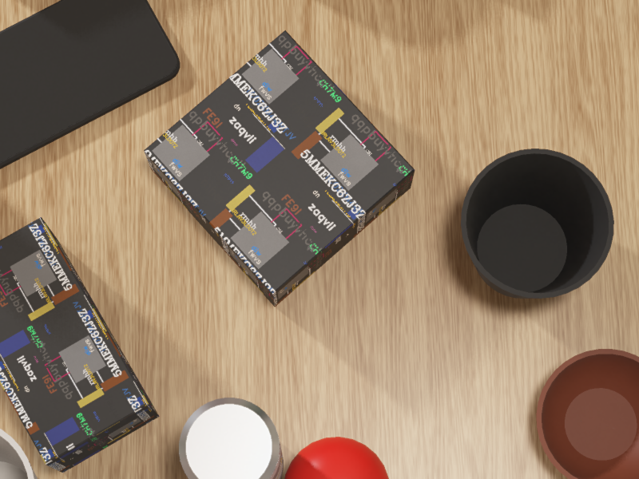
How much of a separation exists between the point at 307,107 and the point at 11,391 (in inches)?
9.43

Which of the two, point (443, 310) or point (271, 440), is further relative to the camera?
point (443, 310)

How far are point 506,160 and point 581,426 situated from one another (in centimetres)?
17.1

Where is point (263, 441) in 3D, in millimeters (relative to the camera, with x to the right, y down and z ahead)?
(-29, 106, 928)

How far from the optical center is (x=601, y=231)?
101.9 centimetres

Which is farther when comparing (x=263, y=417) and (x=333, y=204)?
(x=333, y=204)

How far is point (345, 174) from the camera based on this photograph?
1.043 m

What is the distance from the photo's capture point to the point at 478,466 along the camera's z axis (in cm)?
105.9

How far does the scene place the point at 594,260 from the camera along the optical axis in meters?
1.011

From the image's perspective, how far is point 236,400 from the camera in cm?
93.4

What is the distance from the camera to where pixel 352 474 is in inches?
39.45

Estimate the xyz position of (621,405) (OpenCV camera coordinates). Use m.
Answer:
(0.181, 0.100, 1.062)

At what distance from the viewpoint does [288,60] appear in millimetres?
1056

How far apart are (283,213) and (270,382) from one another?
0.348 ft

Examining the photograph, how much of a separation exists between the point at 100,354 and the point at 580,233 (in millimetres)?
293

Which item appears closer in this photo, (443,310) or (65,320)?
(65,320)

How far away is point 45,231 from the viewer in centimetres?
101.2
